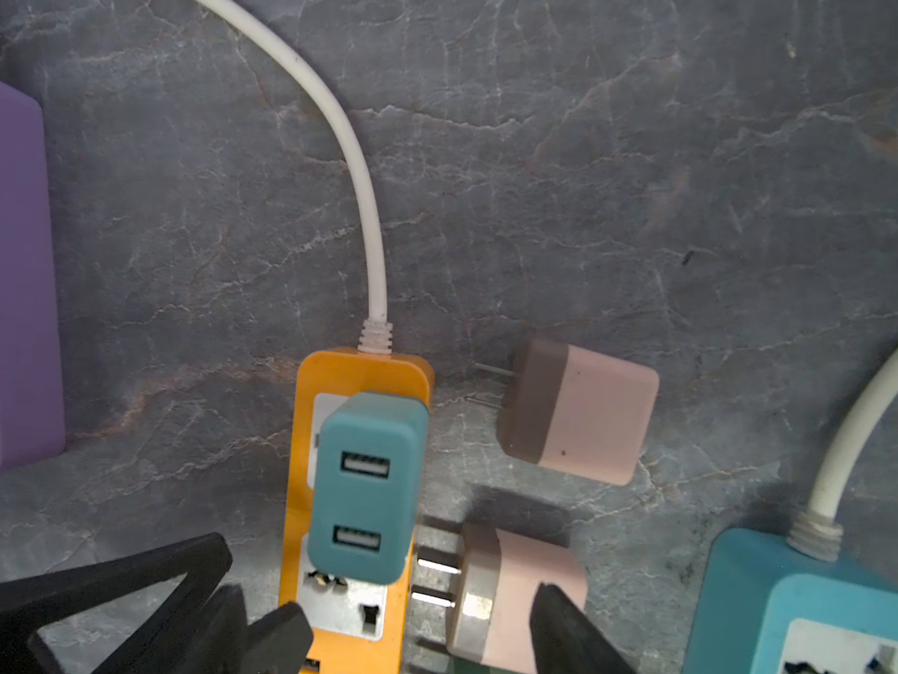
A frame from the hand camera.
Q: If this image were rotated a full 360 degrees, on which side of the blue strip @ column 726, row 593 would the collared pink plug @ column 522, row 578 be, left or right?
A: left
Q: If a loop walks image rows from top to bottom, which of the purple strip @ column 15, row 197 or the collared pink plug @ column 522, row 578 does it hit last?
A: the collared pink plug
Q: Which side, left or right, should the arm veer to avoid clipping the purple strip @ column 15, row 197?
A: right
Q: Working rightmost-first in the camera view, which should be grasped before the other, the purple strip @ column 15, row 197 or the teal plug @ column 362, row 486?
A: the teal plug
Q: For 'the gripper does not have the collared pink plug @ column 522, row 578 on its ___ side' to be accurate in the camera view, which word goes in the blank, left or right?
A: left
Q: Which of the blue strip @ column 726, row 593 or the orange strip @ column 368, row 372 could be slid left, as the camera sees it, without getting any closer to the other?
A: the orange strip
